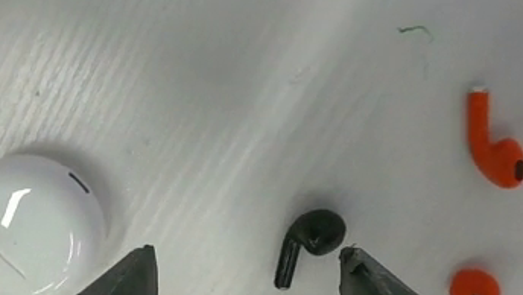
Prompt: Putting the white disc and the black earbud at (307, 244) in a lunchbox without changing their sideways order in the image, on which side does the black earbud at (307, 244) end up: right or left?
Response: right

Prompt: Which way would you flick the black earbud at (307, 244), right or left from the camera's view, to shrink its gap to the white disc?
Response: left

